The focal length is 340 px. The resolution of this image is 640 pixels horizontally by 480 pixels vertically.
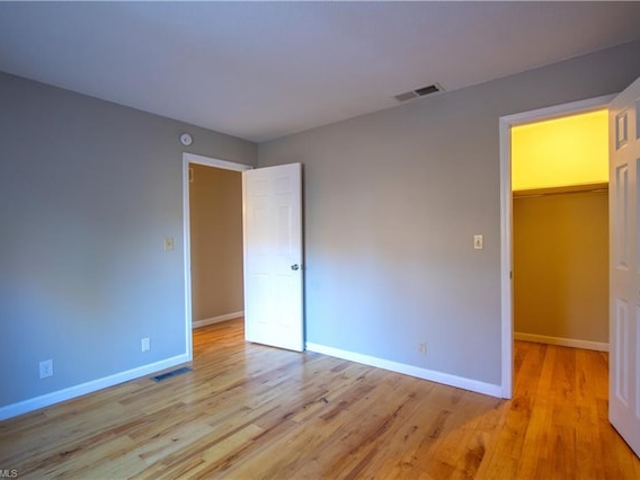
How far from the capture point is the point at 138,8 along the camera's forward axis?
1.83 m

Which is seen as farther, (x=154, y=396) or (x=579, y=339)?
(x=579, y=339)

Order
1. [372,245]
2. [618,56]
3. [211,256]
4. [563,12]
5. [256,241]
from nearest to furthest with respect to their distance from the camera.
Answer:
[563,12] → [618,56] → [372,245] → [256,241] → [211,256]

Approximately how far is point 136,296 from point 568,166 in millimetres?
4614

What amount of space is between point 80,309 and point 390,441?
267 centimetres

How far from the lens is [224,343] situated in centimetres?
428

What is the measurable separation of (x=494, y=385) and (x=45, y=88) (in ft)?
14.0

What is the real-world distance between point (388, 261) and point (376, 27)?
6.51 ft

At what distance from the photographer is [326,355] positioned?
373cm

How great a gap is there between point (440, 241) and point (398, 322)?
0.88m

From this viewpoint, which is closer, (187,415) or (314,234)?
(187,415)

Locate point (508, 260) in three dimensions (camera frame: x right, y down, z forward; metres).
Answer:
(1.48, 0.16, 2.61)

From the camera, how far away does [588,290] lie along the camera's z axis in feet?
11.9

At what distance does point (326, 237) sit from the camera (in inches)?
149

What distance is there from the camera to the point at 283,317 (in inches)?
157

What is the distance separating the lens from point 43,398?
2713 mm

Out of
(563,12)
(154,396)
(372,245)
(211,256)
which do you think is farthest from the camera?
(211,256)

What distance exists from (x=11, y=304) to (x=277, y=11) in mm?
2765

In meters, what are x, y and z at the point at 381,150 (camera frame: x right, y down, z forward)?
(0.61, -0.88, 3.33)

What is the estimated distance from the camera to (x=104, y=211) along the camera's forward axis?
3057 mm

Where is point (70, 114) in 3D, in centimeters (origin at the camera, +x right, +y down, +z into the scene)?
(-206, -104, 287)

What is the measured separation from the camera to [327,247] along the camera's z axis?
12.4 feet

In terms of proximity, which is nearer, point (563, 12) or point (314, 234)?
point (563, 12)
